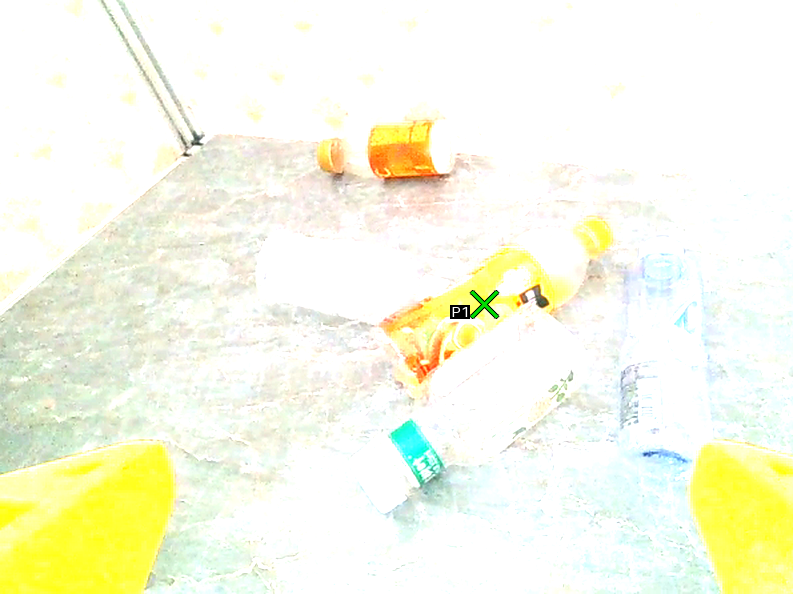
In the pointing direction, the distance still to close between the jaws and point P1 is 10.1 inches.
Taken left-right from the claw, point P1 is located 1.5 inches to the right.
